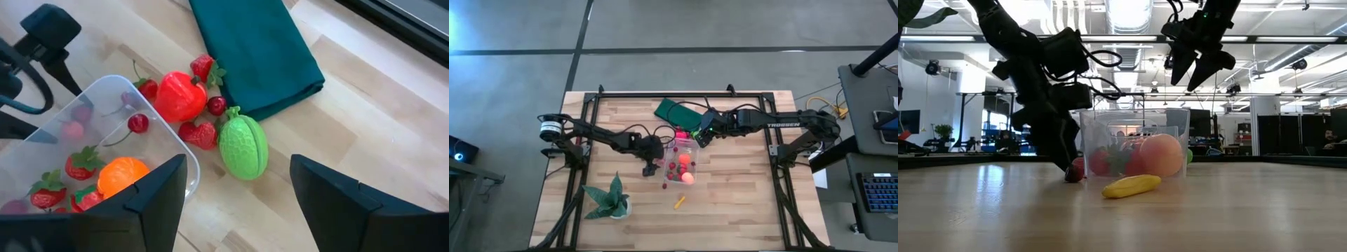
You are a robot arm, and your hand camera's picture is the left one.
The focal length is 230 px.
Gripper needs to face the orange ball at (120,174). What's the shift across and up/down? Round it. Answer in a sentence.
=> Centering the claw on the orange ball at (120,174) means moving it 11 cm left and 7 cm down.
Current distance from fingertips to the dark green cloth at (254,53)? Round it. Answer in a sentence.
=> The distance separating the dark green cloth at (254,53) from the fingertips is 21 cm.
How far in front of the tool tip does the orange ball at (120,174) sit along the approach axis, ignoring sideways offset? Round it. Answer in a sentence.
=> Ignoring sideways offset, the orange ball at (120,174) is ahead of the fingertips along the gripper's axis by 10 cm.
